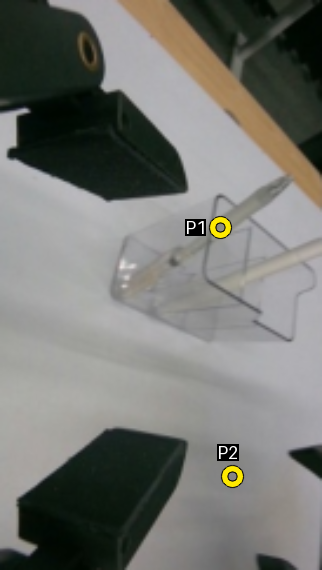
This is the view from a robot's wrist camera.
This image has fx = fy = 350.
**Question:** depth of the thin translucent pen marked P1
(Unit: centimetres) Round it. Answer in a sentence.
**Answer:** From the look of it, the thin translucent pen marked P1 is 23 cm from the camera.

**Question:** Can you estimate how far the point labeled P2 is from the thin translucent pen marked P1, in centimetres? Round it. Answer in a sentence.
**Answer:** The vector from the thin translucent pen marked P1 to the point labeled P2 has a length of 26 cm.

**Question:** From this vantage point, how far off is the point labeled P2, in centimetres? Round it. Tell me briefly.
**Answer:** The depth of the point labeled P2 is 34 cm.

